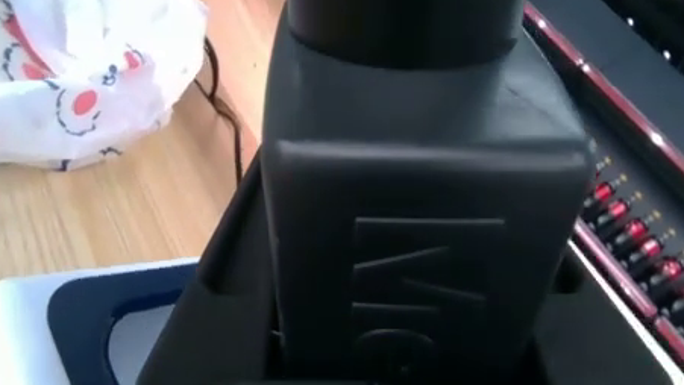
Can you tell how far the black container located at x=417, y=196 is from the camera? No need to be exact. Say it as you would aloud. Answer: fifty-six millimetres
What's the straight distance from the scanner located at x=8, y=340 over to the black container located at x=417, y=196? No need to be exact. Say it as you would aloud. Answer: one hundred millimetres
Report the depth value at the scanner located at x=8, y=340. No need to be exact. Say it as you would aloud. Answer: one hundred seven millimetres
